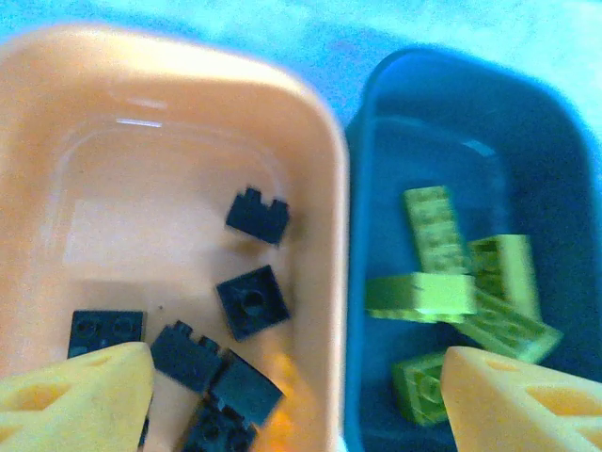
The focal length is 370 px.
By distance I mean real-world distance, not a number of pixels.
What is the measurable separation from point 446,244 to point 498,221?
0.199 feet

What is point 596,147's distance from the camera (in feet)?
0.77

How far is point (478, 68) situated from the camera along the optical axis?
0.732 ft

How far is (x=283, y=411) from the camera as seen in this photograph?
20.1 centimetres

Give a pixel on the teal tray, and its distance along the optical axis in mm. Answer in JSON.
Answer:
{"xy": [565, 169], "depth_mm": 246}

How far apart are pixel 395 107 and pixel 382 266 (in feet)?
0.36

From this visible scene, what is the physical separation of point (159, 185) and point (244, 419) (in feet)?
0.44

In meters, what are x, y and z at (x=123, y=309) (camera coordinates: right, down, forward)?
(-0.092, 0.043, 0.198)

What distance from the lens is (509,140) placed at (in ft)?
0.89

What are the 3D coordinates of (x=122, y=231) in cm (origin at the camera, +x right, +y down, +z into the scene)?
(-9.6, 0.1, 20.5)

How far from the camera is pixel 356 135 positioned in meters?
0.20

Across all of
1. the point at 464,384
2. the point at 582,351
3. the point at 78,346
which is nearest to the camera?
the point at 464,384

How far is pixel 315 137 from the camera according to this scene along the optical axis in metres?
0.20

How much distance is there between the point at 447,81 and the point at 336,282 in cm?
15.4

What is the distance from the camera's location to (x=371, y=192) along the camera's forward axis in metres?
0.26

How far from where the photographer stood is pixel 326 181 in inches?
7.56

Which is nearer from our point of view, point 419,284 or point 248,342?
point 419,284

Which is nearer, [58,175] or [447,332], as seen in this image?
[58,175]
